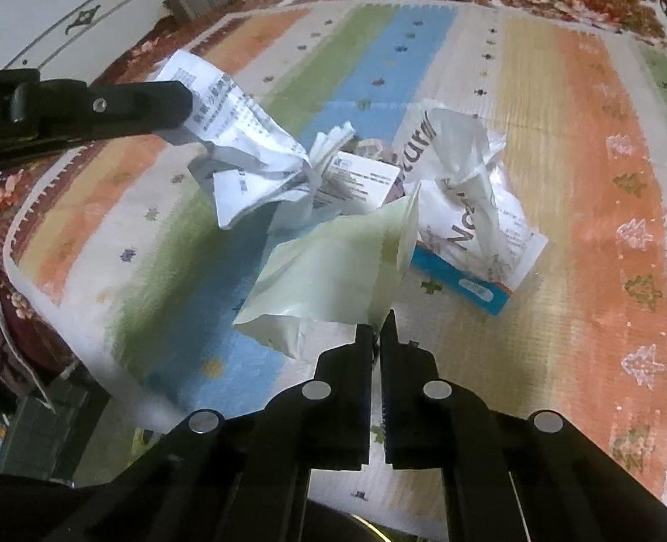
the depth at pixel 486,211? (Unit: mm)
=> 188
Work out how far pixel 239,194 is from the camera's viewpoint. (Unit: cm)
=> 13.8
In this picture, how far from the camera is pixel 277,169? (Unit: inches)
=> 5.5
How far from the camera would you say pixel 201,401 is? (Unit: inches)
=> 10.5
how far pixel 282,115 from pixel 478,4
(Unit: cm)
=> 53.8
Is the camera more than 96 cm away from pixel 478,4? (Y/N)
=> N.
